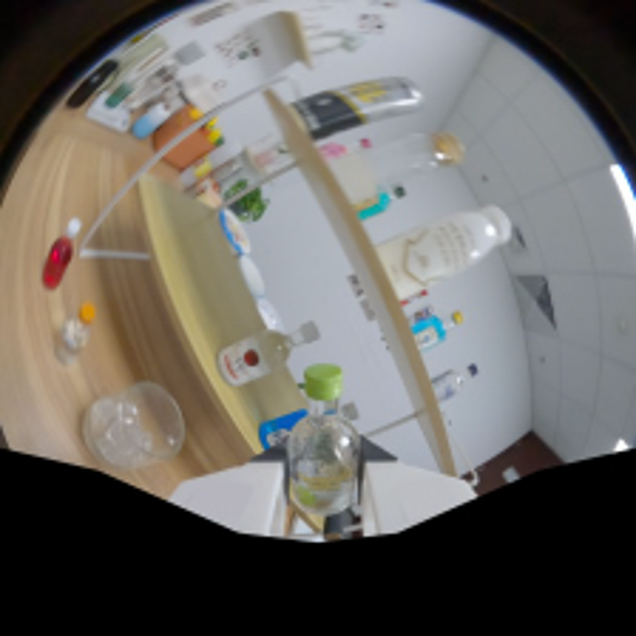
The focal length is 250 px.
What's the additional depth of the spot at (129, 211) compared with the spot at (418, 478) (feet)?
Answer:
0.9 ft
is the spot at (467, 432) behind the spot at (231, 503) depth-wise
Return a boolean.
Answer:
true
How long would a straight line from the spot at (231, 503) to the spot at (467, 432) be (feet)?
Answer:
9.1 ft
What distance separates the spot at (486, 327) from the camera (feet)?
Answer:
6.2 ft
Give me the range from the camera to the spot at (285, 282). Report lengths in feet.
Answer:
6.7 ft
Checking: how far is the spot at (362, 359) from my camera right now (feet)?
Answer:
6.7 ft
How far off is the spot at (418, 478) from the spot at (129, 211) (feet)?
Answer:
1.9 ft
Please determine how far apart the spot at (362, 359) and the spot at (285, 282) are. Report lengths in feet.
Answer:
3.0 ft
